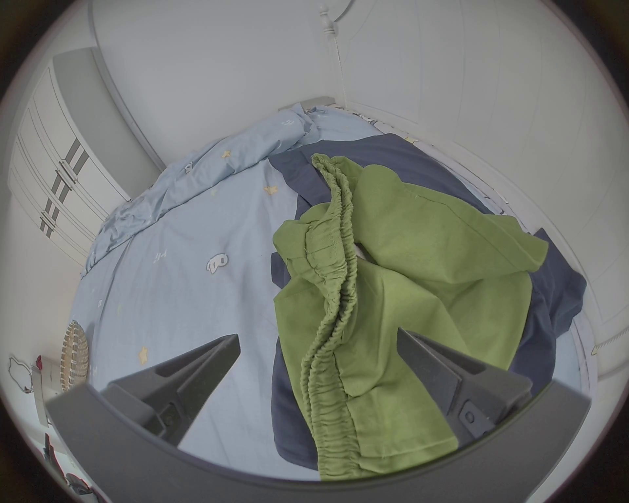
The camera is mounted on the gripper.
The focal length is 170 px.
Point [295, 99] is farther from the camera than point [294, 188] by 72.4 cm.
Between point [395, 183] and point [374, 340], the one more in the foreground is point [374, 340].
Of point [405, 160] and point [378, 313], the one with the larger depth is point [405, 160].
